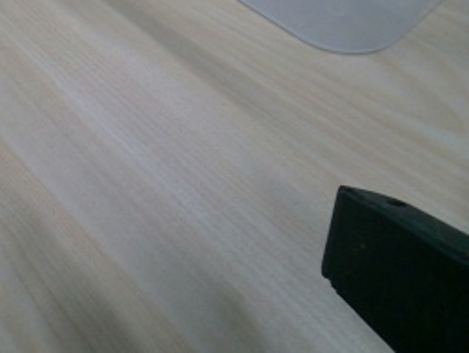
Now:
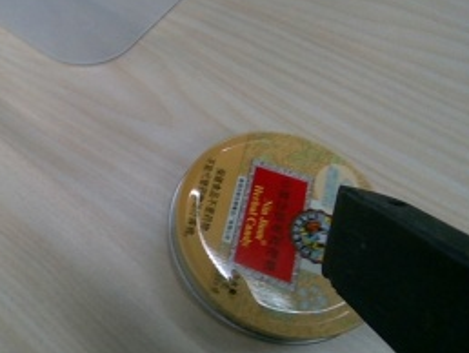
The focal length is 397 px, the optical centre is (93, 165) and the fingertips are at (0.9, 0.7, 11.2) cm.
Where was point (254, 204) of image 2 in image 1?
out of view
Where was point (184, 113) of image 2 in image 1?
out of view
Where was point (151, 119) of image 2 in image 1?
[436, 121]
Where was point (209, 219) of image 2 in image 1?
out of view
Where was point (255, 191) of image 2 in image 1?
out of view
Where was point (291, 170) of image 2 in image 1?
out of view
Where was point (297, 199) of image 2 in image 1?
out of view
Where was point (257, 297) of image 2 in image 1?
out of view
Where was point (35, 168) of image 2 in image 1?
[303, 158]
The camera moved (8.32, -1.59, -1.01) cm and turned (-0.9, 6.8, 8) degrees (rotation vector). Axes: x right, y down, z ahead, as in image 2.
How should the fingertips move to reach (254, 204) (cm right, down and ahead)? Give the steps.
Match in image 1: out of view, so can't triangulate
Depth by eye ~ 13.1 cm
Right of the camera = (x - centre x) * depth / focal length = (254 - 93) * 13.1 / 397 = 5.3 cm
Down from the camera = (y - centre y) * depth / focal length = (204 - 165) * 13.1 / 397 = 1.3 cm
Offset = (right, down, depth) - fingertips = (5.3, 1.3, 13.1) - (0.9, 0.7, 11.2) = (4.4, 0.6, 1.9) cm
Would the fingertips close on that exact spot? no
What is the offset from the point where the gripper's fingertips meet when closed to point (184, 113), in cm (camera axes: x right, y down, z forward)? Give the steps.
Match in image 1: out of view, so can't triangulate
Depth by eye ~ 17.5 cm
Right of the camera = (x - centre x) * depth / focal length = (184 - 93) * 17.5 / 397 = 4.0 cm
Down from the camera = (y - centre y) * depth / focal length = (113 - 165) * 17.5 / 397 = -2.3 cm
Offset = (right, down, depth) - fingertips = (4.0, -2.3, 17.5) - (0.9, 0.7, 11.2) = (3.1, -3.0, 6.3) cm
Would the fingertips close on that exact spot? no
